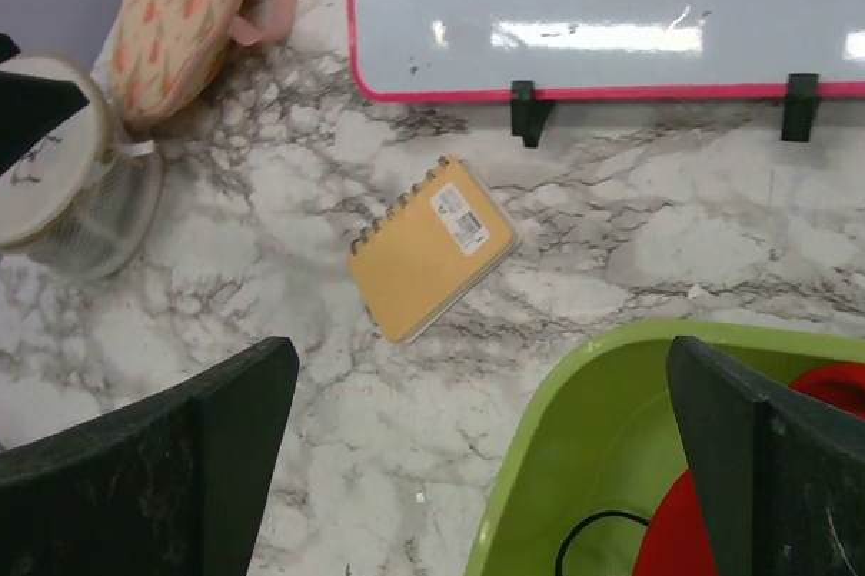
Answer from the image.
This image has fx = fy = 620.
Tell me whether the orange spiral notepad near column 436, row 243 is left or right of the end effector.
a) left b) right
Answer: a
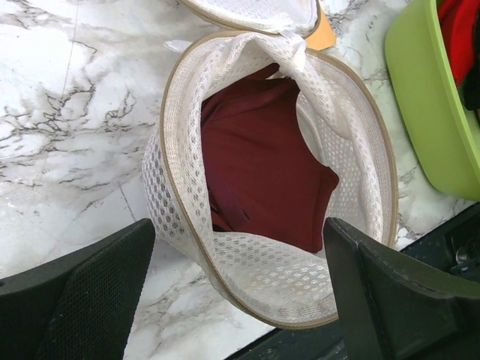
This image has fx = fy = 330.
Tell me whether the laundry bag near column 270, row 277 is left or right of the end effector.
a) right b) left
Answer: a
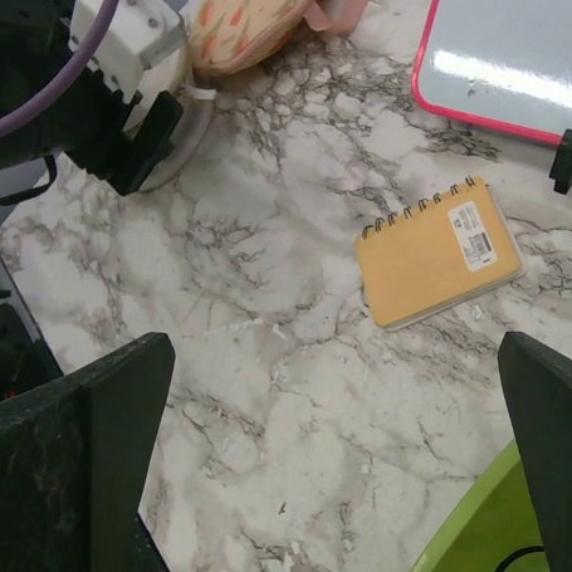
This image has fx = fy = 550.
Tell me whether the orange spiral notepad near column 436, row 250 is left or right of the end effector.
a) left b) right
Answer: b
